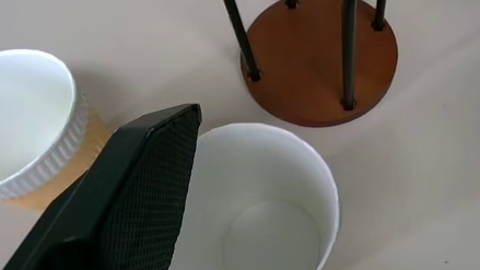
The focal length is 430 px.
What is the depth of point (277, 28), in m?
0.303
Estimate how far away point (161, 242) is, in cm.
7.9
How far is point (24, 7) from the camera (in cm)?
34.7
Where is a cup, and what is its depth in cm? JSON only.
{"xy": [27, 133], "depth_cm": 23.5}
